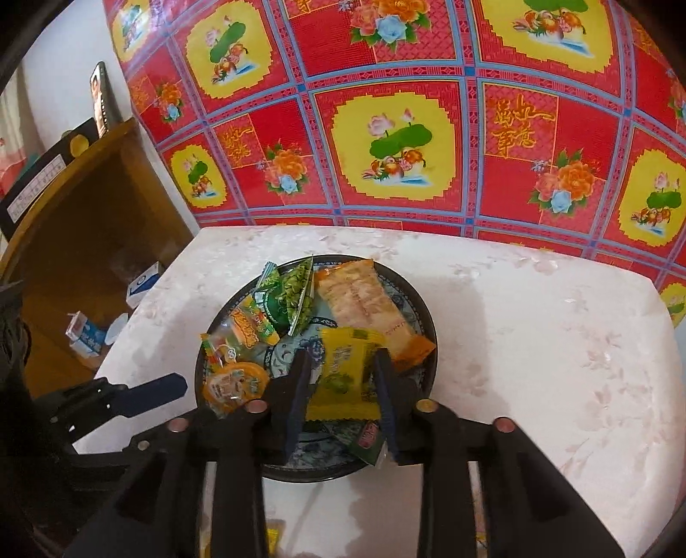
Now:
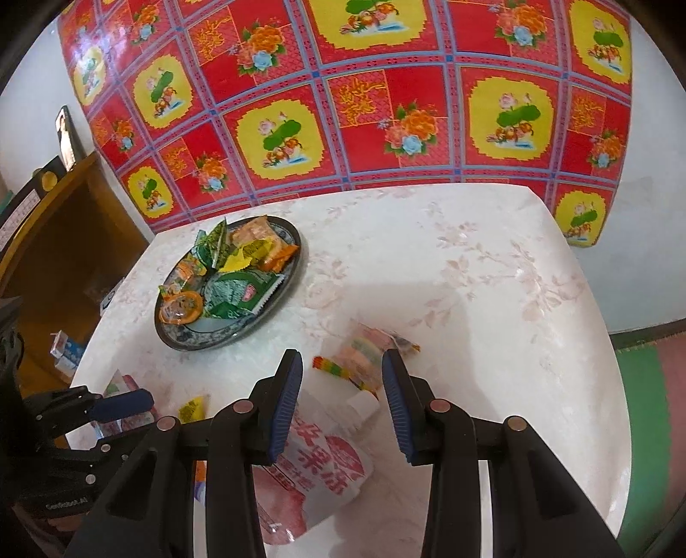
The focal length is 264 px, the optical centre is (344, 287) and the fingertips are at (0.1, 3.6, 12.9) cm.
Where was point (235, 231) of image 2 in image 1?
[322, 273]
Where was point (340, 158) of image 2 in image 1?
[472, 193]
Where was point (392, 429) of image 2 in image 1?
out of view
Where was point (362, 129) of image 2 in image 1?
[512, 165]
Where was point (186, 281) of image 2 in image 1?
[246, 347]
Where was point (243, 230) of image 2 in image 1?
[338, 278]
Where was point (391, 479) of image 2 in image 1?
out of view
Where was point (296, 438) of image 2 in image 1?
out of view
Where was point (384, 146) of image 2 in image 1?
[531, 194]
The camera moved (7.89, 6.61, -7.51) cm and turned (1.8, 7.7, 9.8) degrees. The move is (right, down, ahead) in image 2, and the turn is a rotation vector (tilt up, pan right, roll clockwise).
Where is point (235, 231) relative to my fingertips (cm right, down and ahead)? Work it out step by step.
Same point in image 1: (322, 273)
Lens distortion: too large to triangulate
Depth by eye: about 28.3 cm
Right of the camera: about -12.7 cm
Down from the camera: about -6.5 cm
From the fingertips = (right, down, depth) - fingertips = (-12.7, -6.5, 28.3) - (0.1, 3.6, 12.9) = (-12.8, -10.1, 15.4) cm
Would closing now pinch that exact spot? no
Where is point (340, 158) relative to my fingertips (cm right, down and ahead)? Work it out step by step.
Same point in image 1: (472, 193)
Lens distortion: too large to triangulate
Depth by eye: about 30.6 cm
Right of the camera: about -0.5 cm
Down from the camera: about -16.4 cm
From the fingertips = (right, down, depth) - fingertips = (-0.5, -16.4, 30.6) - (0.1, 3.6, 12.9) = (-0.6, -20.0, 17.7) cm
Would closing now pinch that exact spot? no
